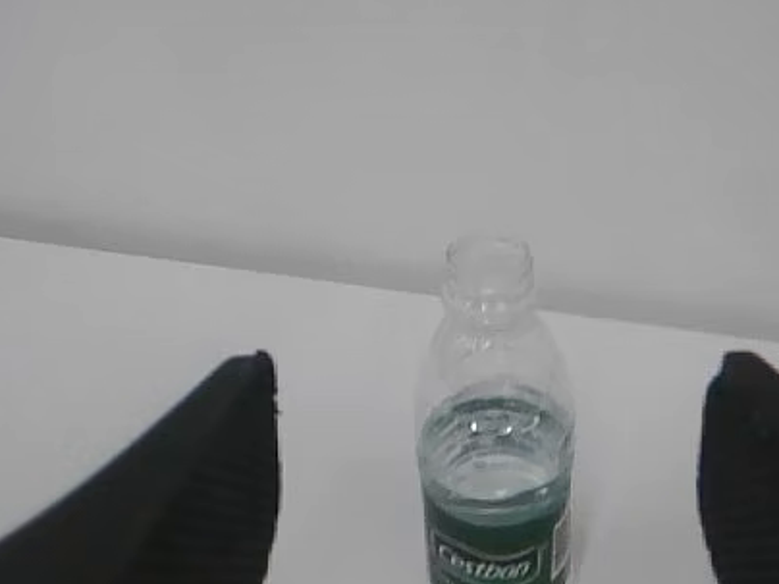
Input: Is the gripper going to be short of the bottle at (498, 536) even after moving 8 inches in the direction it points?
Output: No
Input: Relative to the claw's center line in the wrist camera, how far up or down is the bottle?
Output: Down by 7 inches
